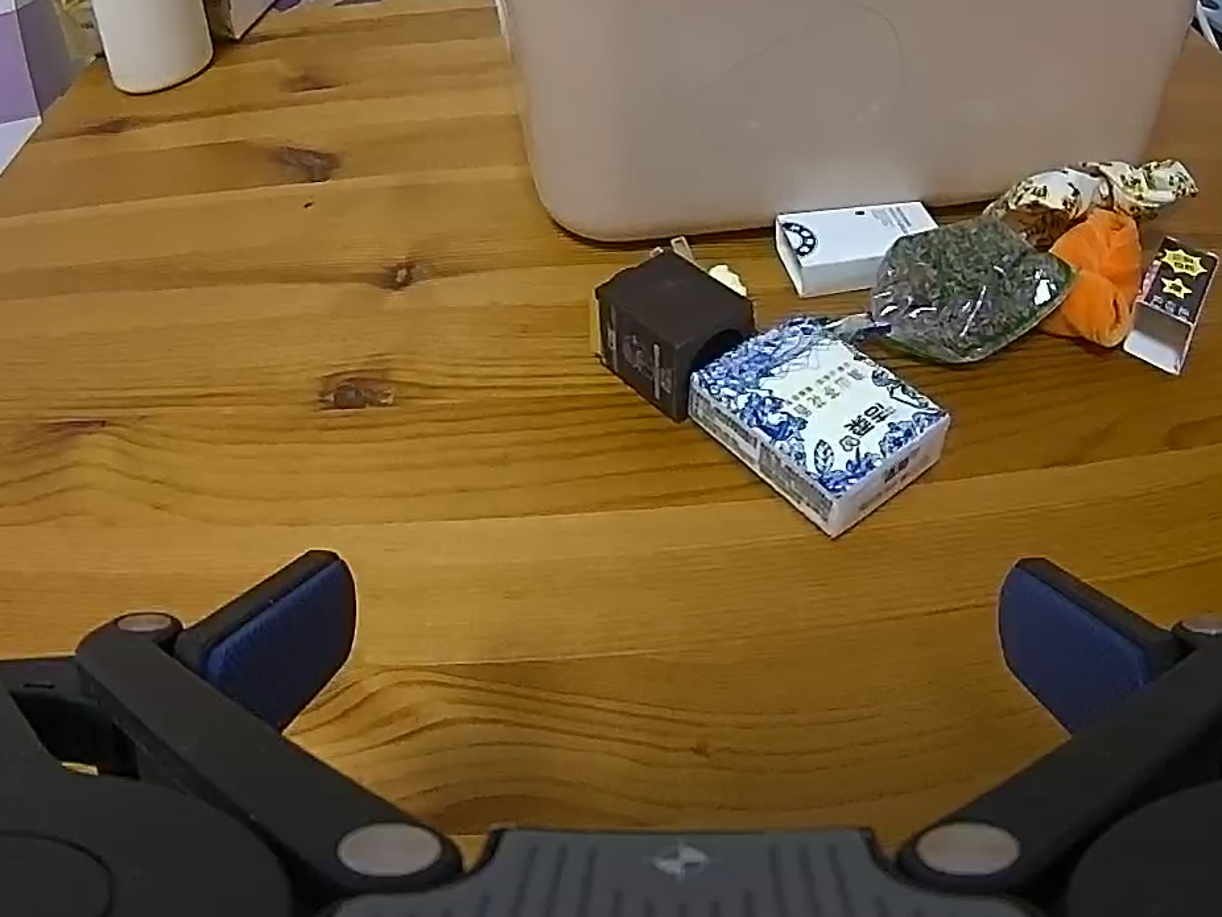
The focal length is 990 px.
how wide would u say the blue-and-white patterned box at 814,414 is
I need it in metres.
Answer:
0.06 m.
